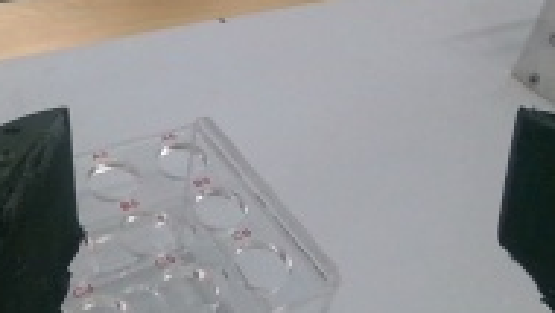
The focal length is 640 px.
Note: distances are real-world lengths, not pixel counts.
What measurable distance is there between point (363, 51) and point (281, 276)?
0.890ft

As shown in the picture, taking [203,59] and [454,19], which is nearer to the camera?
[203,59]

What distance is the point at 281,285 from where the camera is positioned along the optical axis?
17.8 centimetres

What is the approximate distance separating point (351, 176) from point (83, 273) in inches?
7.25

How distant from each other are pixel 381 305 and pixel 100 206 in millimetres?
134

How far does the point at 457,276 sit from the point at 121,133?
0.174 m

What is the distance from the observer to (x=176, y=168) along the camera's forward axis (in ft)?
0.675

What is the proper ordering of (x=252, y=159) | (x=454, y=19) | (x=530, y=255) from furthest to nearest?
(x=454, y=19) > (x=252, y=159) > (x=530, y=255)

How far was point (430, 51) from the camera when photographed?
443mm

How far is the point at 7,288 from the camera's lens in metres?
0.071

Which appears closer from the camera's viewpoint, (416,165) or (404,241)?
(404,241)

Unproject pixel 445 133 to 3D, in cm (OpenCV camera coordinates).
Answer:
(9.5, -1.4, 37.2)

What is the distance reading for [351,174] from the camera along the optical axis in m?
0.329

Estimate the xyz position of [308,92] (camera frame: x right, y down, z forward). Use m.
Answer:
(0.017, -0.038, 0.378)

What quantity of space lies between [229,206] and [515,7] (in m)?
0.404

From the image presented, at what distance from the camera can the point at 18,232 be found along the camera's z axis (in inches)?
2.87

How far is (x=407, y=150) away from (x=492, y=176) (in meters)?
0.046

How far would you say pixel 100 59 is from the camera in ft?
1.200

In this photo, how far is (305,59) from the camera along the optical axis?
0.406 m

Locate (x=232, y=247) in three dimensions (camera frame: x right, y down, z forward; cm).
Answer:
(-1.3, 2.6, 18.5)

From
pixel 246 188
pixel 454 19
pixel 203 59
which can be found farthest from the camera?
pixel 454 19

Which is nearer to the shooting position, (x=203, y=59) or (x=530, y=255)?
(x=530, y=255)

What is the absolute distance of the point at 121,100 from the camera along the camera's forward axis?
13.36 inches
